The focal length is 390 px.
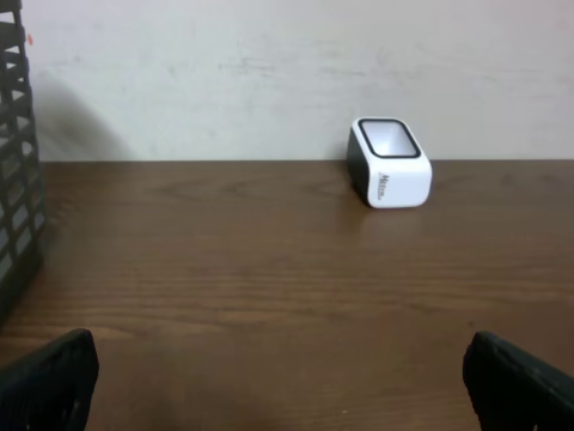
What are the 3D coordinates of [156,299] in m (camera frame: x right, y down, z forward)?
(-0.117, 0.075, 0.342)

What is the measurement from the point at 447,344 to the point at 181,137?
449 mm

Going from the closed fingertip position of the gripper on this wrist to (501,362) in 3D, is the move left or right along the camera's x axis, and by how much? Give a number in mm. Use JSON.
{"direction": "right", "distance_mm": 47}

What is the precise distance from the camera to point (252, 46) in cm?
53.3

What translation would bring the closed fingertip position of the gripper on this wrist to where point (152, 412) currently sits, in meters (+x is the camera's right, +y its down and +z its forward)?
(-0.087, 0.097, 0.159)

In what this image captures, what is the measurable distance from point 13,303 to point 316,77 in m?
0.46

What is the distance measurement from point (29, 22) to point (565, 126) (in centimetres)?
85.3

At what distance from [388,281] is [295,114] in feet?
1.03

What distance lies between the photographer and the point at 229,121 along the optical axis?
0.58m

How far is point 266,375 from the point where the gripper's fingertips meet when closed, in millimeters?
210

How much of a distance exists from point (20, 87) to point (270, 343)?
28.0 centimetres

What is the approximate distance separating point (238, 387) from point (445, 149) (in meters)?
0.56

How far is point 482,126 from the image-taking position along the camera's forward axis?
667 millimetres

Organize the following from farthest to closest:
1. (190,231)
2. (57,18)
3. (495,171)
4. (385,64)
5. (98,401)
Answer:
(495,171), (385,64), (57,18), (190,231), (98,401)

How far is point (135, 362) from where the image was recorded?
0.29m

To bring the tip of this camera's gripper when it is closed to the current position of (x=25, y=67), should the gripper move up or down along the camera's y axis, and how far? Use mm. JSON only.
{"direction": "up", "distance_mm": 152}

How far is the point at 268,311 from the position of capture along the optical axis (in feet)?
1.12

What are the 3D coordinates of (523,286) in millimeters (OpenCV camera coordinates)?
(244, 73, 403)

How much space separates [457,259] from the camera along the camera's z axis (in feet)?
1.43

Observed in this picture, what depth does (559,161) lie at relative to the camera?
0.73 meters

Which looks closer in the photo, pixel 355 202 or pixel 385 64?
pixel 355 202

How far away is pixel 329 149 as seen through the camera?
0.64 metres

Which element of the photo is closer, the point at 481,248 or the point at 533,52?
the point at 481,248

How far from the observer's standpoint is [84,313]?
1.060 feet

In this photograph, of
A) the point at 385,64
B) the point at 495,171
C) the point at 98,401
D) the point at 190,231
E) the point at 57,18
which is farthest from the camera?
the point at 495,171

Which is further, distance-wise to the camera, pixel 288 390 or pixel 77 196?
pixel 77 196

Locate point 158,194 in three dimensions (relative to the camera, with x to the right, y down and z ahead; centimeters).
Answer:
(-16.8, -2.7, 50.4)
